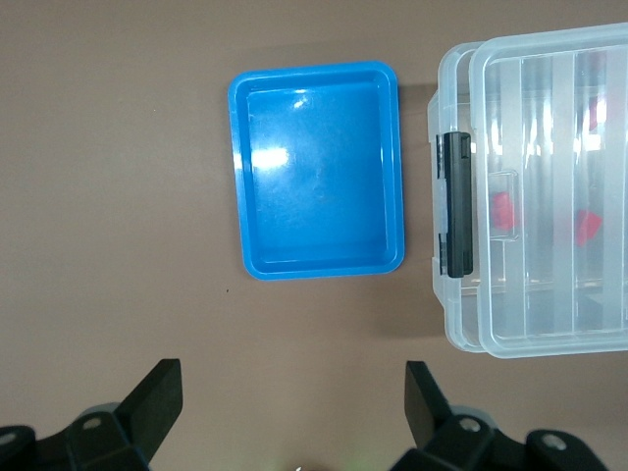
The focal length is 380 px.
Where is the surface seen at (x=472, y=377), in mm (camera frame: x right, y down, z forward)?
(278, 246, 677)

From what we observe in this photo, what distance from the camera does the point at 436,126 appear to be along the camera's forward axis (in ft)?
1.887

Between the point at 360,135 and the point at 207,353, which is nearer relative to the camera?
the point at 360,135

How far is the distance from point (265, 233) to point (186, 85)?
273mm

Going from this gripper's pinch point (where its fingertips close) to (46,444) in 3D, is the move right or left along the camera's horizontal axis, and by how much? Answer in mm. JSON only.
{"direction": "left", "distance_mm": 64}

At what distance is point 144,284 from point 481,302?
0.546m

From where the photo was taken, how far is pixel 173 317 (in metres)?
0.675

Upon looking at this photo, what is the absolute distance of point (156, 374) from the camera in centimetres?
13.5

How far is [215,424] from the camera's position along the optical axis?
702 mm

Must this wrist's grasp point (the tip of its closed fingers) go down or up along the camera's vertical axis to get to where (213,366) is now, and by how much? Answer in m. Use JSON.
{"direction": "down", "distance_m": 0.167}

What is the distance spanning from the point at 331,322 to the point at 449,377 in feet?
0.775

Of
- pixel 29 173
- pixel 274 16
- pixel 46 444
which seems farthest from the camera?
pixel 29 173

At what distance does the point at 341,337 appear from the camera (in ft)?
2.206

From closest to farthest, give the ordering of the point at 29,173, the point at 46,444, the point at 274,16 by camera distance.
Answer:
the point at 46,444 → the point at 274,16 → the point at 29,173

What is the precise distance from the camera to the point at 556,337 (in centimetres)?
50.3

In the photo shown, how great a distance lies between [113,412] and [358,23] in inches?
25.14

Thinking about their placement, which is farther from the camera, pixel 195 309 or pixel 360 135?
pixel 195 309

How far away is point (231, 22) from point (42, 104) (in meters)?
0.343

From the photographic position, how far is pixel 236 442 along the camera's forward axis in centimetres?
70.6

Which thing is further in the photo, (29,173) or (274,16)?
(29,173)

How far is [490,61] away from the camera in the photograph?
461 millimetres

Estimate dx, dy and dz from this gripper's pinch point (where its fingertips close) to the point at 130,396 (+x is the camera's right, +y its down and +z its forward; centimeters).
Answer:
(-4.9, -1.2, -4.3)

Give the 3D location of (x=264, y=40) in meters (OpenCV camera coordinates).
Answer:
(-0.085, -0.319, 0.607)

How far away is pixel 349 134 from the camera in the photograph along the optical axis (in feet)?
2.045

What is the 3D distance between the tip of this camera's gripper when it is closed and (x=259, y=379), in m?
0.564

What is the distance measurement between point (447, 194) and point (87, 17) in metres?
0.627

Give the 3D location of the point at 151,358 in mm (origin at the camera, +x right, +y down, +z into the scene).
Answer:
(-301, 216, 687)
